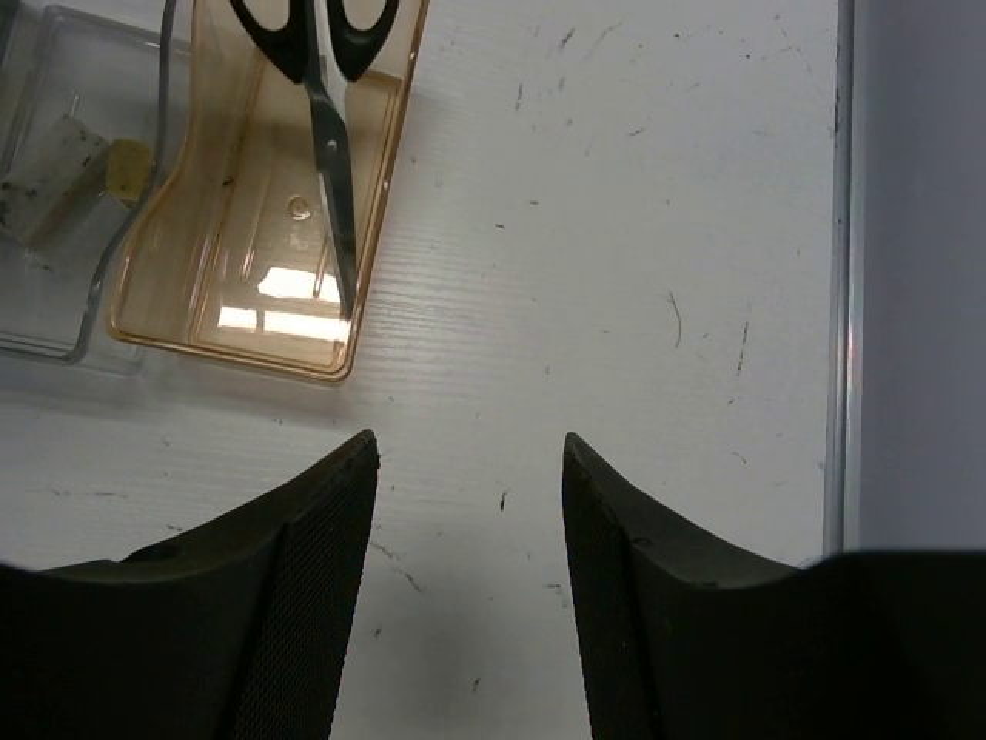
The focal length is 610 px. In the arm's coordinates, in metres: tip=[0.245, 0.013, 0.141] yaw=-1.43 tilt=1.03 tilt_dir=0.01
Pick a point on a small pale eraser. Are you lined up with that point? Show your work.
Small pale eraser: at (128, 168)
Spot straight below the gripper: (421, 450)
Error right in the picture ≈ -0.117 m
Error up in the picture ≈ 0.106 m
Picture right, in the arm's axes = (cos(yaw), sin(yaw)) = (cos(-1.43), sin(-1.43)) = (0.140, -0.990)
Picture up, in the arm's axes = (-sin(yaw), cos(yaw)) = (0.990, 0.140)
Move = error right · picture right + error up · picture up = -0.117 · (0.140, -0.990) + 0.106 · (0.990, 0.140) = (0.089, 0.131) m
New position = tip + move = (0.245, 0.013) + (0.089, 0.131) = (0.334, 0.144) m
Distance to move = √(0.089² + 0.131²) = 0.158 m
Lined up (within 0.02 m)? 0.158 ≥ 0.02, so no
